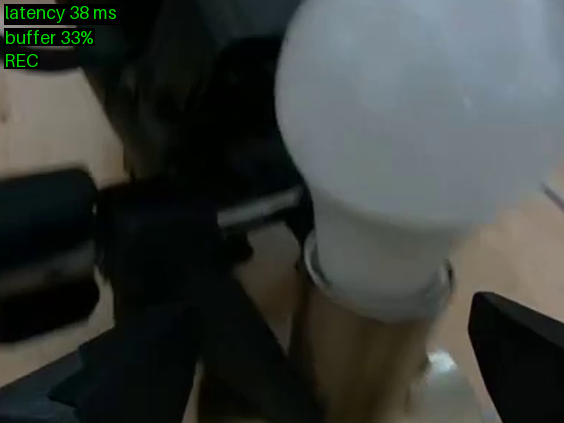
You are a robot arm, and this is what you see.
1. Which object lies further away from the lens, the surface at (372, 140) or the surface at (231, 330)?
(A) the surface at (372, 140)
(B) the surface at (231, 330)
B
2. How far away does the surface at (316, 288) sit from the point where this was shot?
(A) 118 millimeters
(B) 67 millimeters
A
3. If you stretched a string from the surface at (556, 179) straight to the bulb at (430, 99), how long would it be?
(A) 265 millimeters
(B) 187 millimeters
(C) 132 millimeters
A
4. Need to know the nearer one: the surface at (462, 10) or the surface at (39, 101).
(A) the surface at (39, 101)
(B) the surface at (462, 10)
B
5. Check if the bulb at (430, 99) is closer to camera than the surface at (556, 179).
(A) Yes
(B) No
A
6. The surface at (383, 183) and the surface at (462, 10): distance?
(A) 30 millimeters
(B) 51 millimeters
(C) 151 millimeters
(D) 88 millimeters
A
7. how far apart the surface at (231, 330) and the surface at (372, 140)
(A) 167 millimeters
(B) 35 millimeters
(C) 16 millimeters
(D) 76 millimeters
D
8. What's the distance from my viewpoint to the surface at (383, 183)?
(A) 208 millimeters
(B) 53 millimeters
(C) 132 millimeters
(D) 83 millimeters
D
